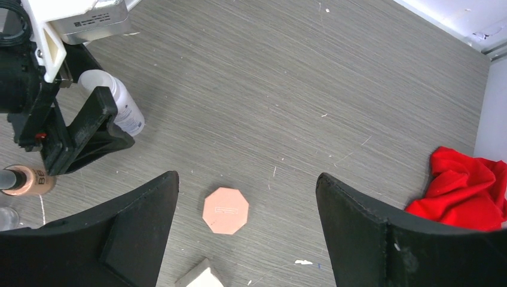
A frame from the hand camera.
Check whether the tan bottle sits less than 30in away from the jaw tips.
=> Yes
